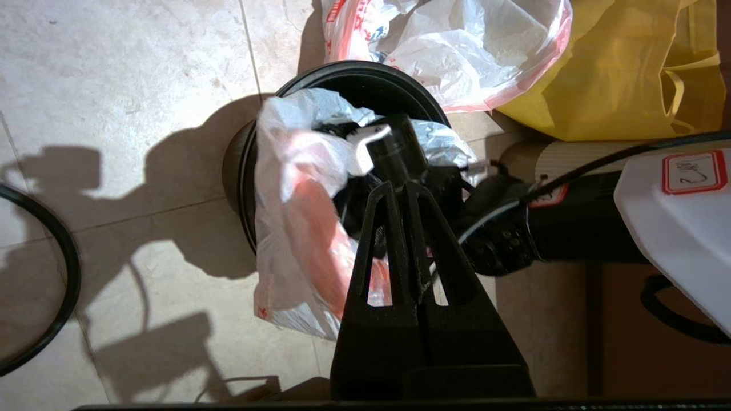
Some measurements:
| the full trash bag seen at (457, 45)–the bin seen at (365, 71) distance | 0.184 m |
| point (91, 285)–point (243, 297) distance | 0.199 m |
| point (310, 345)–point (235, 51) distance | 0.494 m |
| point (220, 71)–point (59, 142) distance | 0.220 m |
